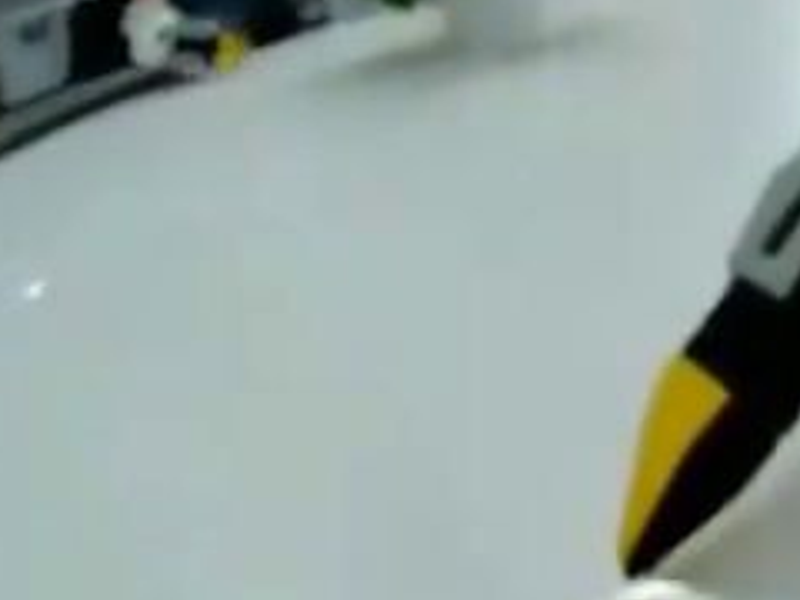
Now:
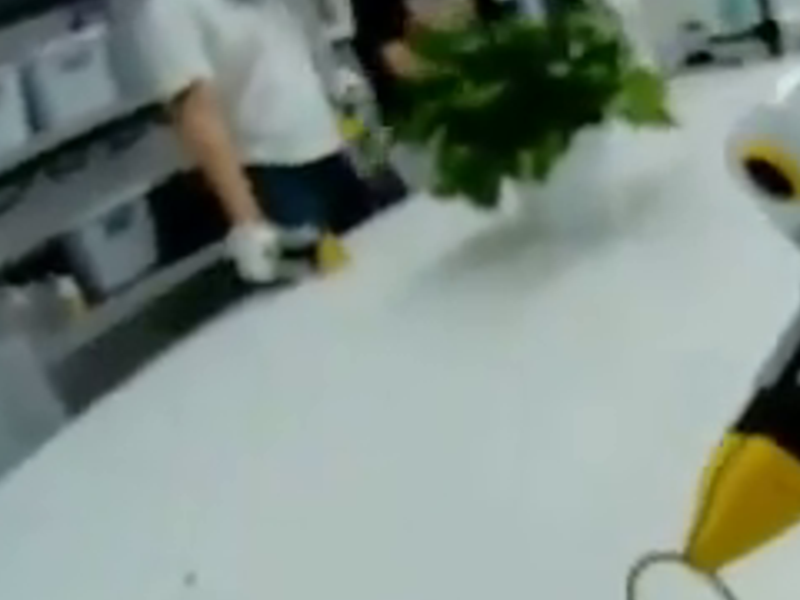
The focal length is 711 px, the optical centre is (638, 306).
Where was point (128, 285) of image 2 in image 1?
[33, 100]
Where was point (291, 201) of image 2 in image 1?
[204, 10]
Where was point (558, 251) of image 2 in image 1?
[478, 64]
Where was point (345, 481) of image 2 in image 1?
[138, 250]
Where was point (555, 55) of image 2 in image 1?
out of view
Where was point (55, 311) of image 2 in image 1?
out of view
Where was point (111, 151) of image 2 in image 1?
out of view
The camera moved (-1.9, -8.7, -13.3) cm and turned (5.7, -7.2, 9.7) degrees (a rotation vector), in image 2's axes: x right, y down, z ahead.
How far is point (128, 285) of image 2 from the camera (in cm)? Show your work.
In image 1: (33, 100)
Lens distortion: too large to triangulate
Depth by eye ≈ 180.3 cm
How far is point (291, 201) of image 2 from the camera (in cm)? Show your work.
In image 1: (204, 10)
Lens distortion: too large to triangulate
Depth by eye ≈ 130.6 cm
